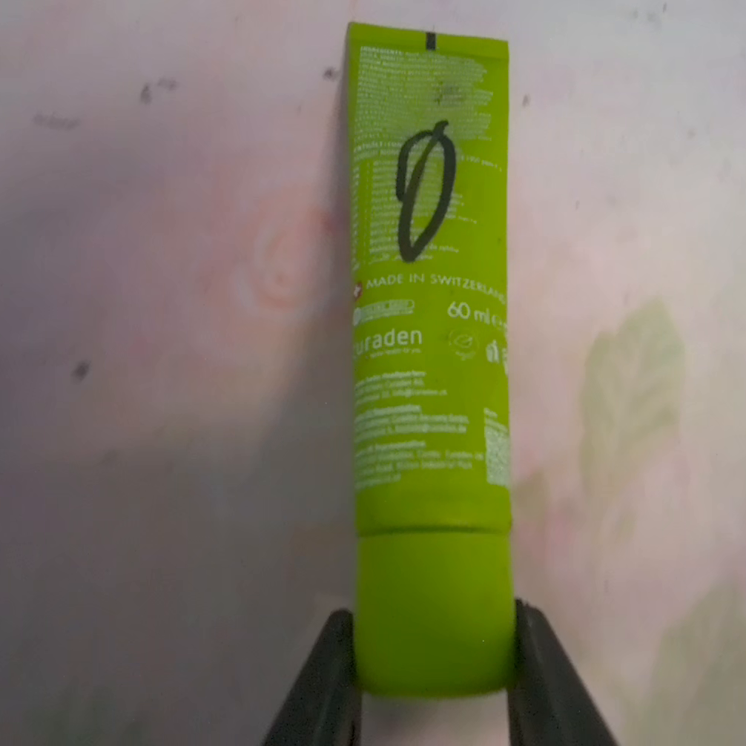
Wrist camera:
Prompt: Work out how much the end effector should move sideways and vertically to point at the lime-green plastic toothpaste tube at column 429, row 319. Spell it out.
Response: left by zero centimetres; up by four centimetres

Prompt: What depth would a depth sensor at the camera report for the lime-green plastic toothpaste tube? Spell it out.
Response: ten centimetres

